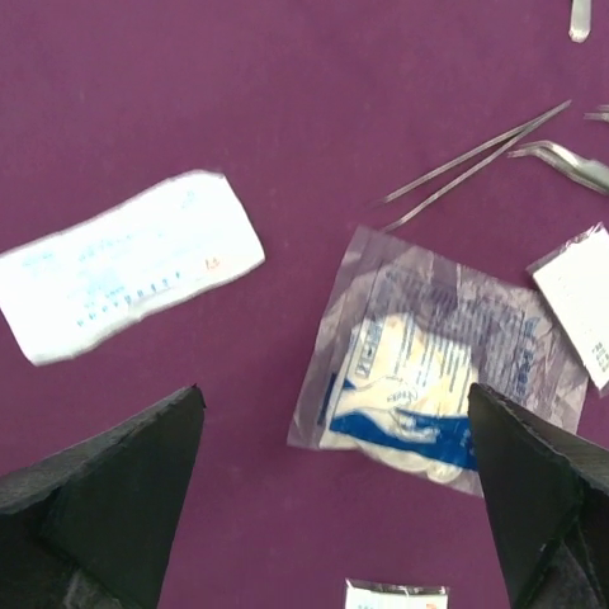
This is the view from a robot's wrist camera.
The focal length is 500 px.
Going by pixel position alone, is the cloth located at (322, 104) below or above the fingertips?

above

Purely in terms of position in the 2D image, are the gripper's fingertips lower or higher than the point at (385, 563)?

higher

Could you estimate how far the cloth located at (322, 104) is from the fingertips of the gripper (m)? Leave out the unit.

0.152

